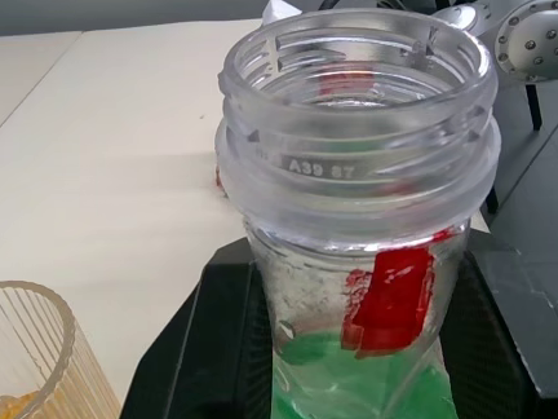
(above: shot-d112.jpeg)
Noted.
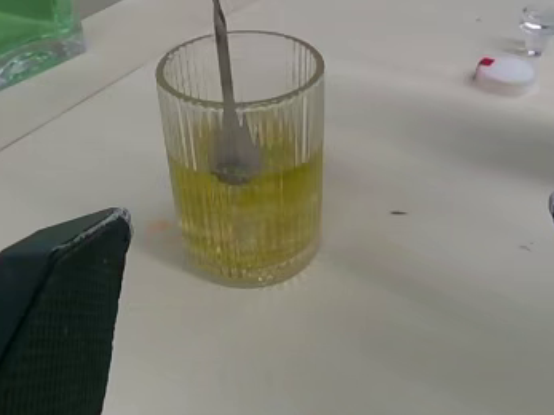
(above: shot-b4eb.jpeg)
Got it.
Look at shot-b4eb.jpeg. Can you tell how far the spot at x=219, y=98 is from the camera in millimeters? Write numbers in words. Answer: Two hundred eighty millimetres.
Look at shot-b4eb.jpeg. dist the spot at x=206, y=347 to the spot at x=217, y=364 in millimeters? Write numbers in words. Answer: Ten millimetres.
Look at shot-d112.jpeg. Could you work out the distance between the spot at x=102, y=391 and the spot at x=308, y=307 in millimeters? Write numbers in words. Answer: One hundred thirty-eight millimetres.
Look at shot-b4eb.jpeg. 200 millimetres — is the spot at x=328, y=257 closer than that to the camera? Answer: No.
